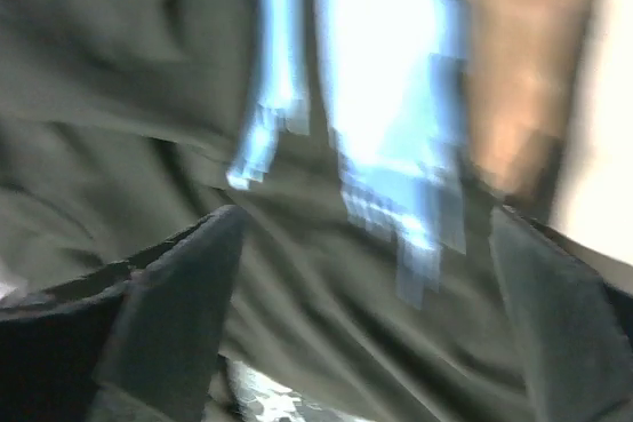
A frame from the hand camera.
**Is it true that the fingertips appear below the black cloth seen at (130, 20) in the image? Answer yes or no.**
Yes.

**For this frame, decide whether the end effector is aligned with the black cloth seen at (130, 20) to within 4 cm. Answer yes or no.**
no

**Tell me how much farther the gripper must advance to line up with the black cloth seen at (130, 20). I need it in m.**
The black cloth seen at (130, 20): 0.071 m.

